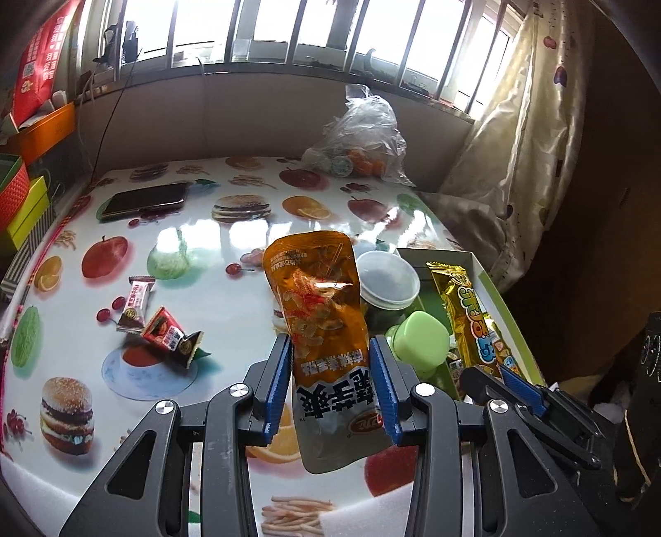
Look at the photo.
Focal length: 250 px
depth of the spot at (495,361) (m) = 0.132
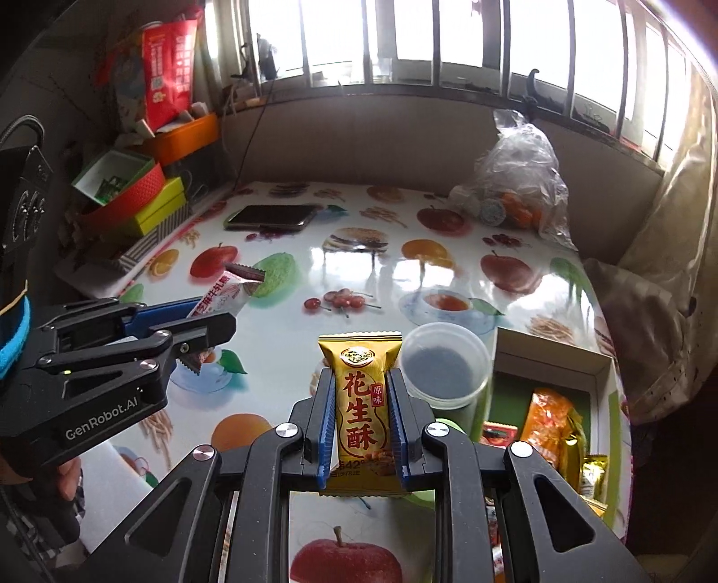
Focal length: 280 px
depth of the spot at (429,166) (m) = 0.510
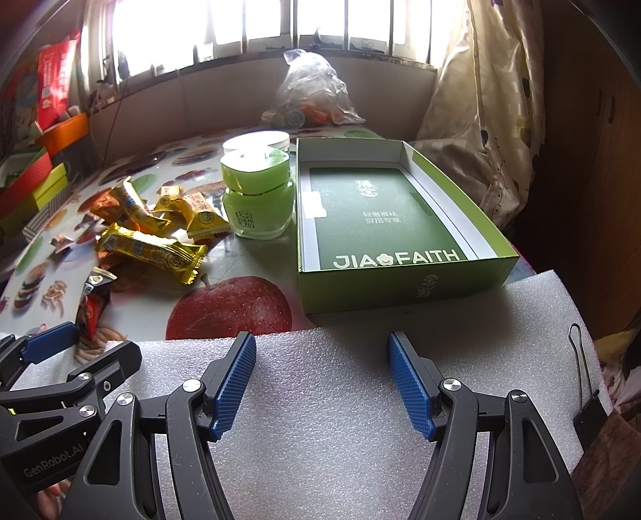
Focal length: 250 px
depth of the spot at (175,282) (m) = 0.164
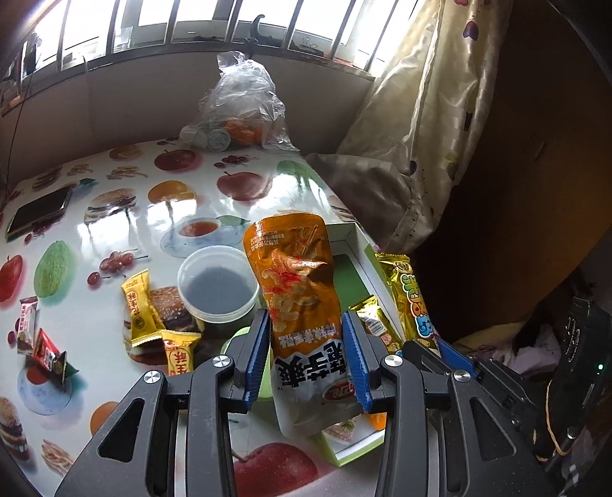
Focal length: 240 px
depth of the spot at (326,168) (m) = 0.636
